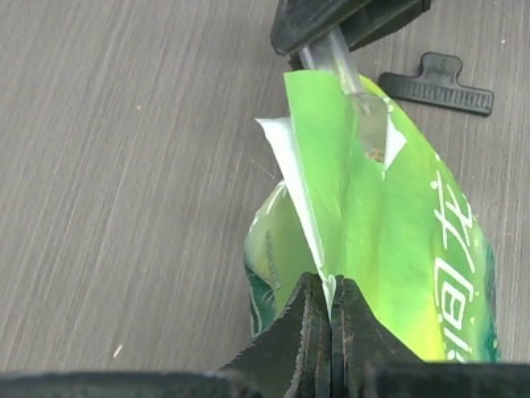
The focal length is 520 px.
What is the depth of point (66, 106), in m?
0.460
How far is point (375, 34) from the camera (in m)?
0.285
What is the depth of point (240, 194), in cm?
43.4
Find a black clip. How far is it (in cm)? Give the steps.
Pixel: (438, 85)
Edge pixels: (432, 105), (442, 55)
Span in the image = sqrt((442 - 432)^2 + (105 - 55)^2) = 51 px
Physical span: about 4.6 cm
Distance from the camera = focal length * physical span / span in the image = 520 * 4.6 / 51 = 46.9 cm
